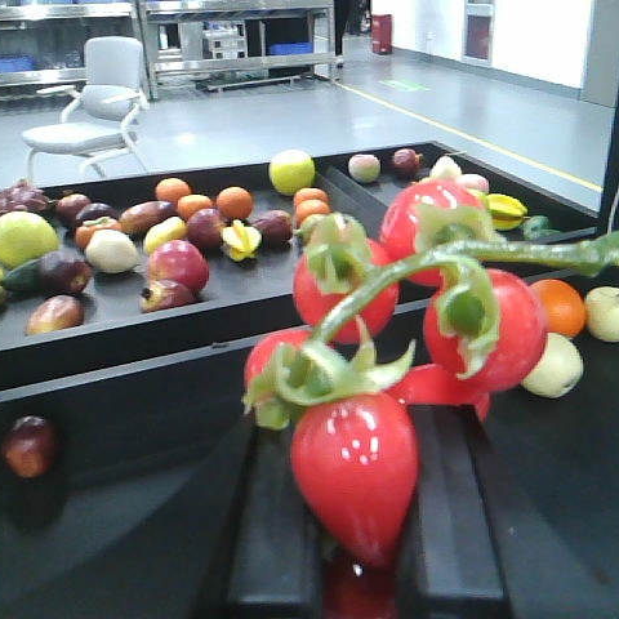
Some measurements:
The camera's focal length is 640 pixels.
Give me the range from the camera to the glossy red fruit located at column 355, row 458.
About 9 cm
